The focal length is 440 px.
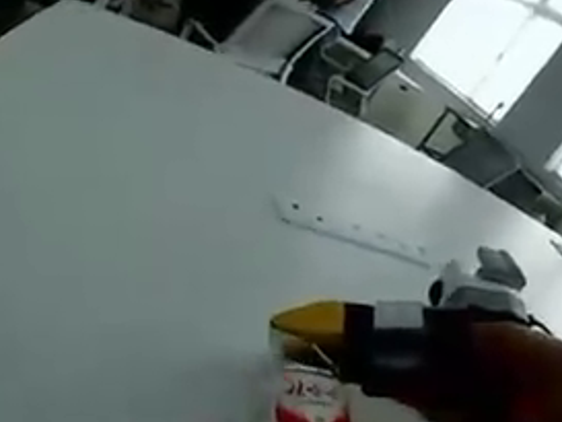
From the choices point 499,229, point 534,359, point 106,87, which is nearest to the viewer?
point 534,359

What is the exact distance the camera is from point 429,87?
396.6cm

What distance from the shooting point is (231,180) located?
0.52m

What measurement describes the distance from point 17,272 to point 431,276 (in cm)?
51.4

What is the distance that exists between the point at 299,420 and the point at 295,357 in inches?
2.26

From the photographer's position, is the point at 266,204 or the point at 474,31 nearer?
the point at 266,204

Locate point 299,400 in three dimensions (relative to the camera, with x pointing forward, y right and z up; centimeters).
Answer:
(23.3, 0.8, -10.8)

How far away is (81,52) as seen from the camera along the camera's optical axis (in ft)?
2.00

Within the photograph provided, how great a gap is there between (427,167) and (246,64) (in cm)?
129.7

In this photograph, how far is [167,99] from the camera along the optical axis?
62.0cm

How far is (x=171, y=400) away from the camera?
25.0 centimetres

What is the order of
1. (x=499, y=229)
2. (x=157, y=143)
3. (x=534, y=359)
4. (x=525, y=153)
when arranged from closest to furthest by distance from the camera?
(x=534, y=359) < (x=157, y=143) < (x=499, y=229) < (x=525, y=153)

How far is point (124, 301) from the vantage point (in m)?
0.30

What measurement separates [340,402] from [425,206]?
0.66 m

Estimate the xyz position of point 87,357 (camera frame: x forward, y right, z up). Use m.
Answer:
(0.244, -0.126, -0.085)

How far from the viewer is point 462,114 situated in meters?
3.45

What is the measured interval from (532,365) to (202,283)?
0.848 ft

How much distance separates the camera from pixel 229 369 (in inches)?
11.53

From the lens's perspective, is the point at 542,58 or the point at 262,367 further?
the point at 542,58

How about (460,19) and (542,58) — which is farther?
(460,19)

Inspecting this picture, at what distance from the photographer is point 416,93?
11.805 feet

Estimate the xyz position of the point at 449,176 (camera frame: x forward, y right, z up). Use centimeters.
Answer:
(123.2, 50.0, 11.3)

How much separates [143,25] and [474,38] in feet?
12.39
